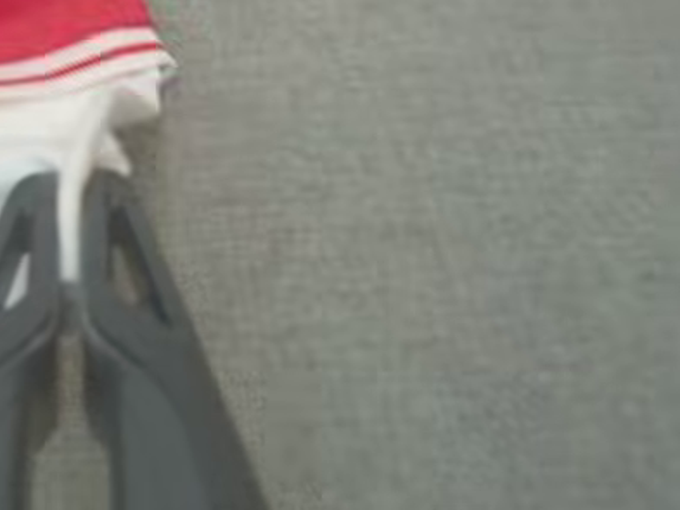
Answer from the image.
The distance from the camera to pixel 661,194 is 190 millimeters.
The distance from the camera to pixel 272,241 is 173 millimeters.
The distance from the camera to pixel 447,244 is 178 millimeters.
The distance from the camera to pixel 317,172 is 182 millimeters.
The distance from the camera to pixel 440,44 is 205 millimeters.
The distance from the camera to pixel 170,137 is 181 millimeters.
